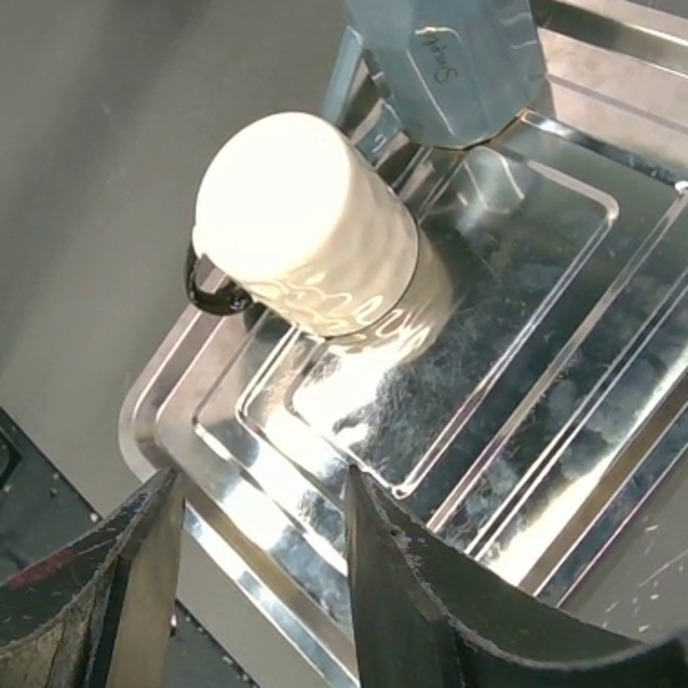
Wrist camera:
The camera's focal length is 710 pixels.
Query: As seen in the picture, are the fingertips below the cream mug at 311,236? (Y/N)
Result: Y
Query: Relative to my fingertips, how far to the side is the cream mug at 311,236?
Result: right by 1.7 centimeters
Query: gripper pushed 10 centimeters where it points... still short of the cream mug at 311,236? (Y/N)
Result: Y
